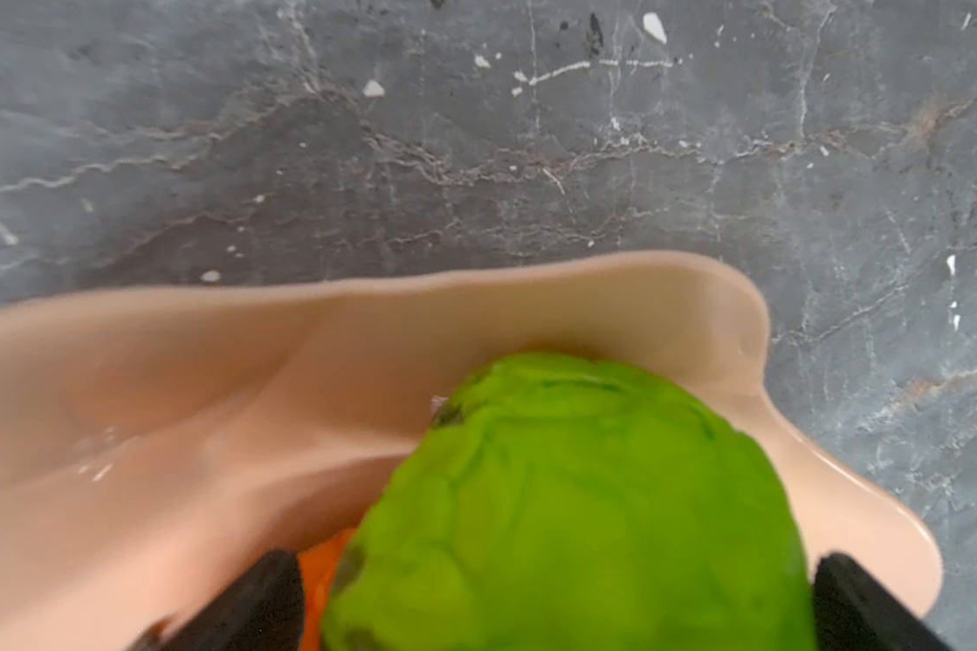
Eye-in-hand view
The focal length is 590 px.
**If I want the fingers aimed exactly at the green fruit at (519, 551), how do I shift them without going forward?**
Left 0.4 centimetres; up 2.6 centimetres

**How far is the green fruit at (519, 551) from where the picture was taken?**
6.9 centimetres

